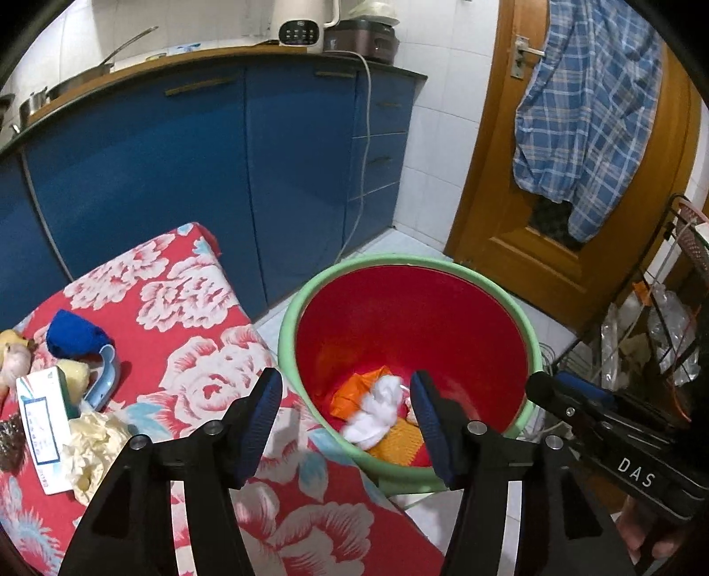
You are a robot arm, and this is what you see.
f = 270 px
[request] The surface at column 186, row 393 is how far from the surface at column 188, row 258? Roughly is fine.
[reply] 16 centimetres
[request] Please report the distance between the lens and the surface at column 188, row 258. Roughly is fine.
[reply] 27 centimetres
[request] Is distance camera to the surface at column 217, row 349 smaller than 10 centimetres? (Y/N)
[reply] N
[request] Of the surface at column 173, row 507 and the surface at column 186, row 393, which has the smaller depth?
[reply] the surface at column 173, row 507
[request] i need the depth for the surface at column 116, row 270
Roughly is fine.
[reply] 25 centimetres
